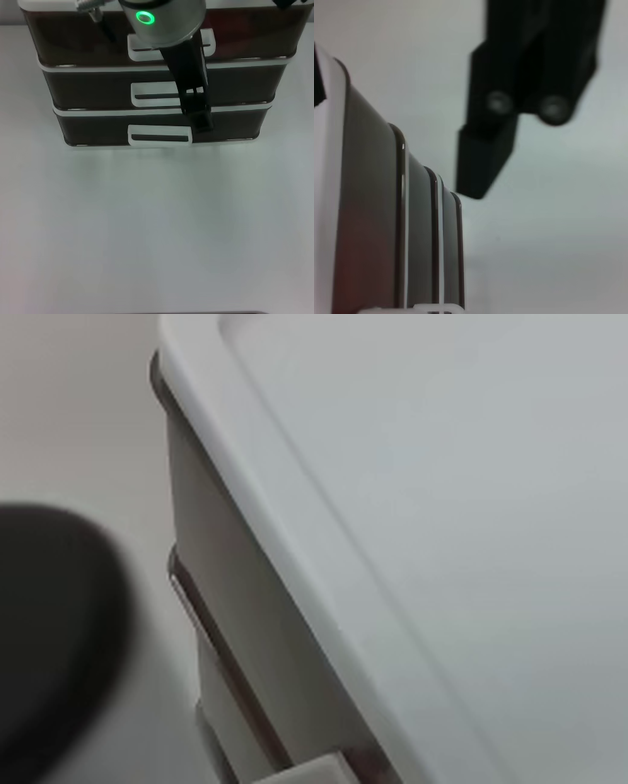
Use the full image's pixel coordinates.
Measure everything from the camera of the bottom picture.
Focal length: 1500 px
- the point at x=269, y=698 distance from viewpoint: 37.1 cm
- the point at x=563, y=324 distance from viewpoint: 36.4 cm
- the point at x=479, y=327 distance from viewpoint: 36.2 cm
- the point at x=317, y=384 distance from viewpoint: 34.8 cm
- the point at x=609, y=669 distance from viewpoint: 30.2 cm
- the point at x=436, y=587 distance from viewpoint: 31.2 cm
